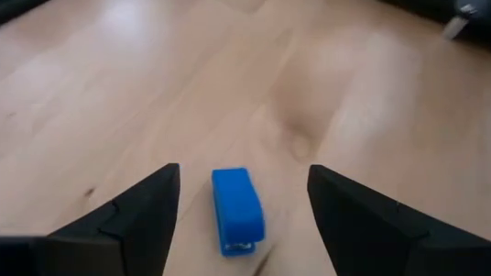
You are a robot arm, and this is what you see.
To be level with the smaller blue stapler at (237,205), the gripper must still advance 1.2 cm.
